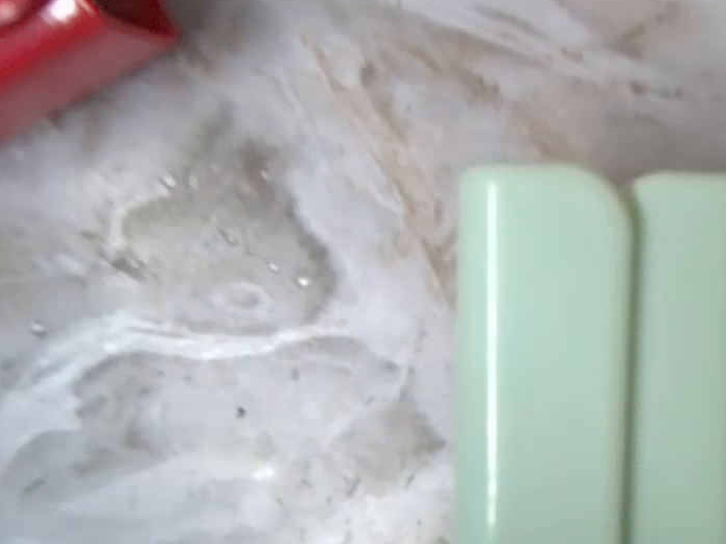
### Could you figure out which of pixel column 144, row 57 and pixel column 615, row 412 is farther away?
pixel column 144, row 57

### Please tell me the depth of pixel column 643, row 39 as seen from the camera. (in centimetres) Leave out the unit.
10.6

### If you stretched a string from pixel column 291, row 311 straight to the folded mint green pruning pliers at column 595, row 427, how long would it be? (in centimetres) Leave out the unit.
6.8

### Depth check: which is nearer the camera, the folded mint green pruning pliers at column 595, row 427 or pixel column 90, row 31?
folded mint green pruning pliers at column 595, row 427

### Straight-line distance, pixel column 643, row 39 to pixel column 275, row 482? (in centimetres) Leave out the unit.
9.2

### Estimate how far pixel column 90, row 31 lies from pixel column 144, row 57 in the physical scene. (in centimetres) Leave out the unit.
1.3

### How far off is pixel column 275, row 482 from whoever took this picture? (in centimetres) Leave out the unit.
12.7

